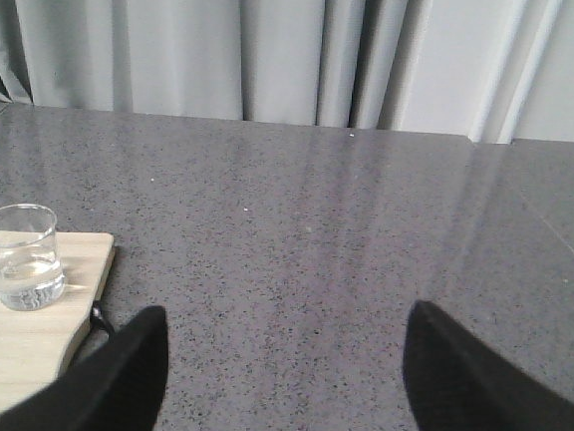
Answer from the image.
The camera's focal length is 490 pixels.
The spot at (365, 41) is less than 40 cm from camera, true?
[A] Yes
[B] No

B

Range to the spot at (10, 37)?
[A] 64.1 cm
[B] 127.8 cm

A

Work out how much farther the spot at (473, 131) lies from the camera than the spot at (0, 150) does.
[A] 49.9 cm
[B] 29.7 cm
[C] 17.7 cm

C

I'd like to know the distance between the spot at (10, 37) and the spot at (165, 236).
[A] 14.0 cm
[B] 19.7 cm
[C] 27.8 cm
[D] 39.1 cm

D

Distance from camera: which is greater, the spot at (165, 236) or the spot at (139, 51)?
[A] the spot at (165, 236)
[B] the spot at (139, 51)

B

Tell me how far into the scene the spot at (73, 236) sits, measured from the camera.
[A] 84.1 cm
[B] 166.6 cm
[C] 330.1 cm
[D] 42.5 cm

D

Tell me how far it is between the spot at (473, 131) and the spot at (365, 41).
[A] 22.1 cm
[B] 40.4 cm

A

